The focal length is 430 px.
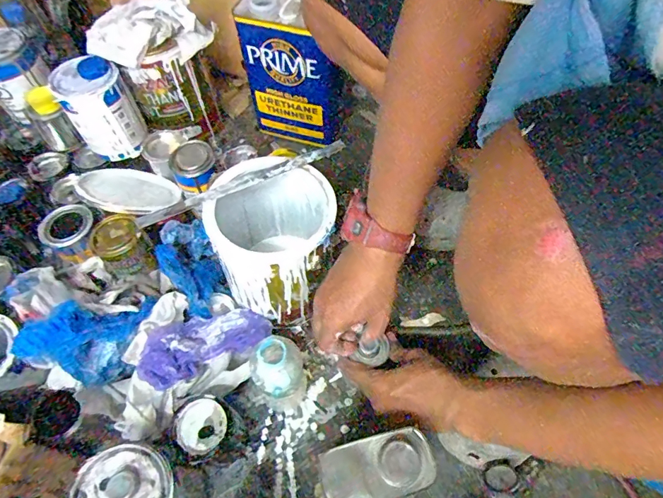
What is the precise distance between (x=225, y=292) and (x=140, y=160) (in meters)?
0.297

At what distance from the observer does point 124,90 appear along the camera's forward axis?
69.5 centimetres

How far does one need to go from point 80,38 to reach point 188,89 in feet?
0.929

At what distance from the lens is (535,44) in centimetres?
24.0

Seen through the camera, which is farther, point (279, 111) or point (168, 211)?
point (279, 111)

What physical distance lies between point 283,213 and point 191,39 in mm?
320

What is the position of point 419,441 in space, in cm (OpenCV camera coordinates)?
(8.6, 18.8, 41.5)

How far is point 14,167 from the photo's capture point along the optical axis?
0.734 meters

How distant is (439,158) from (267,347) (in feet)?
0.812

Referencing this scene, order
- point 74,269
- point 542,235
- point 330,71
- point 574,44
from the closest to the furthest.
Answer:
point 542,235 → point 574,44 → point 74,269 → point 330,71

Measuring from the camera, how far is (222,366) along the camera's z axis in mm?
586

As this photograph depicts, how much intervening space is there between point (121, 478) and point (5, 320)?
265mm

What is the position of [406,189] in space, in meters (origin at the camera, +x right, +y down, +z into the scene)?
(0.070, -0.056, 0.400)

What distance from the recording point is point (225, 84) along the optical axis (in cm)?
86.9

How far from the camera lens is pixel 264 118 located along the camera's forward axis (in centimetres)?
84.6

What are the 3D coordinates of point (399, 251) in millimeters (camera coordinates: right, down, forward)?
(69, 3, 433)

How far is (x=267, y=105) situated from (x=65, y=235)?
409 mm

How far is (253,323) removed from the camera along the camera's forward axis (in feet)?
2.004

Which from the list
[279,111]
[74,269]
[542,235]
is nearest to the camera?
[542,235]

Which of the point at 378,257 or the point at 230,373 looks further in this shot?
the point at 230,373

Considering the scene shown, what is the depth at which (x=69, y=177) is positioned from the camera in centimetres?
72.8

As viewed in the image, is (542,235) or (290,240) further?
(290,240)

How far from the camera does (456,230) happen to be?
0.701 m
